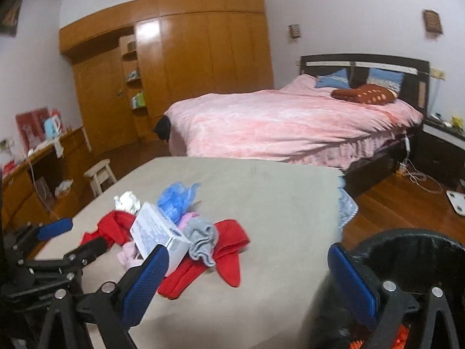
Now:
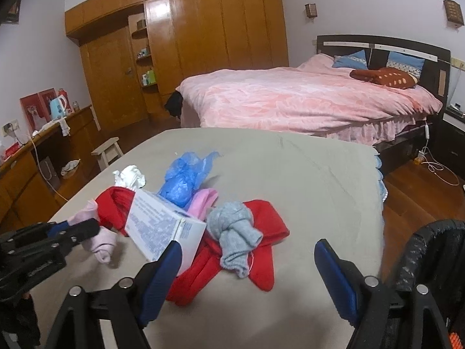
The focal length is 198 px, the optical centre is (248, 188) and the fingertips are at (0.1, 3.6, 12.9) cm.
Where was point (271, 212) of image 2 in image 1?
[237, 228]
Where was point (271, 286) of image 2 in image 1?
[238, 284]
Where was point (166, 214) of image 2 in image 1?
[163, 230]
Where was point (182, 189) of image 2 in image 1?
[173, 212]
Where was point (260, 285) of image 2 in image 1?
[230, 283]
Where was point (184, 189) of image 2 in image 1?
[174, 213]
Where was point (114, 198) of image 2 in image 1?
[116, 219]
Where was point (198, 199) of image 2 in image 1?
[185, 220]
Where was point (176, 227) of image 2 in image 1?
[168, 242]
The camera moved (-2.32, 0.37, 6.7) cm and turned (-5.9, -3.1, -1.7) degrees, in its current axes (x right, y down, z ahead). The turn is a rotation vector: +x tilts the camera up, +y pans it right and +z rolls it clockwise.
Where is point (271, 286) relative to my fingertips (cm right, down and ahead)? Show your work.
Same point in image 1: (238, 284)
Lens distortion: significant, but it mostly cancels in the depth
With the camera's turn undone = (238, 284) rotated by (5.9, 3.1, 1.7) degrees = (247, 260)
Shift in y = 260 - 286 = -26 px
Pixels from centre = 260 - 188 = 72 px
Depth = (focal length · move down - pixels from centre · move ahead) / shift = (198 · 0.37 - 72 · 6.7) / (-26) = (73.26 - 482.4) / (-26) = -409.14 / (-26) = 15.7 cm
Right of the camera ≈ 2.0 cm
Down from the camera ≈ 8.6 cm
From the fingertips = (right, down, depth) - fingertips = (2.0, 8.6, 15.7) - (0.1, 3.6, 12.9) = (1.9, 5.0, 2.8) cm
Between the fingers? no
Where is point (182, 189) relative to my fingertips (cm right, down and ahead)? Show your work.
Same point in image 1: (173, 212)
Lens distortion: small
With the camera's turn undone = (173, 212) rotated by (5.9, 3.1, 1.7) degrees = (185, 189)
Shift in x = 185 - 182 = 3 px, too small to triangulate
Depth ≈ 22.8 cm
Right of the camera ≈ -7.8 cm
Down from the camera ≈ 0.1 cm
From the fingertips = (right, down, depth) - fingertips = (-7.8, 0.1, 22.8) - (0.1, 3.6, 12.9) = (-7.9, -3.5, 9.9) cm
Between the fingers? no
